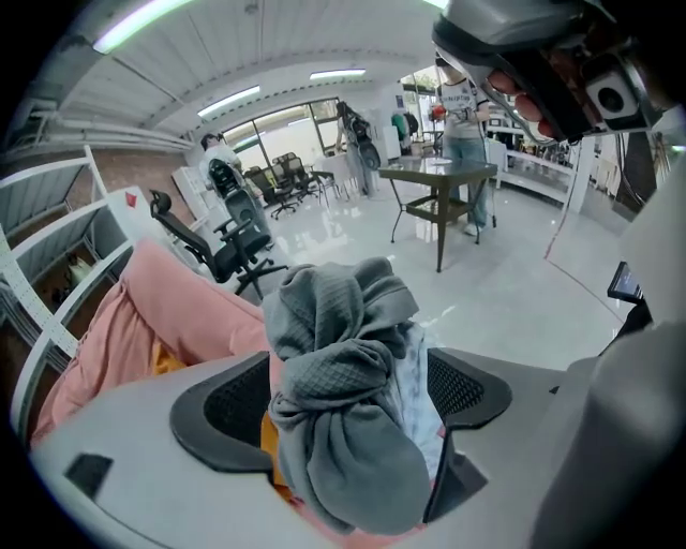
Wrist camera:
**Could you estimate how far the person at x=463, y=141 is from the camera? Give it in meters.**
0.927 m

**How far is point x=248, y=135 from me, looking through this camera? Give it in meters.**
3.202 m

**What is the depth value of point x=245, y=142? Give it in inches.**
128.7 in

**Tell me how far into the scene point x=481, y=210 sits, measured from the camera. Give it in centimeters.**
115.8 cm

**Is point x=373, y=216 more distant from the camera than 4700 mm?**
nope

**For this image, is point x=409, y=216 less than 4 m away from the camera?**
yep

